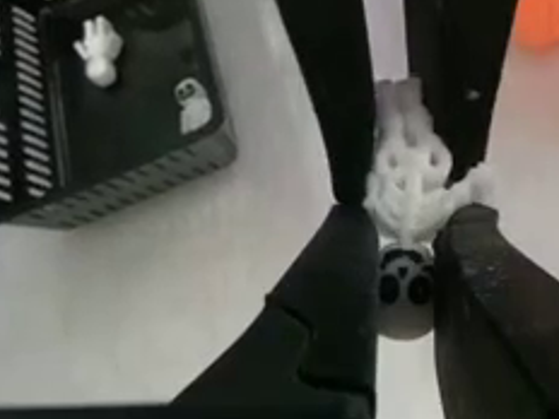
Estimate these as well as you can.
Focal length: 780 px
**Question:** Compute the depth of the small white trinket @ column 408, row 172 in camera coordinates.
[A] 0.104 meters
[B] 0.054 meters
**Answer:** [A] 0.104 meters

**Question:** Please tell me the depth of the point at column 271, row 319 as seen from the camera.
[A] 0.110 meters
[B] 0.051 meters
[C] 0.162 meters
[D] 0.075 meters
**Answer:** [D] 0.075 meters

**Question:** Does the point at column 177, row 246 or the point at column 345, row 90 sit farther from the camera?
[A] the point at column 177, row 246
[B] the point at column 345, row 90
**Answer:** [A] the point at column 177, row 246

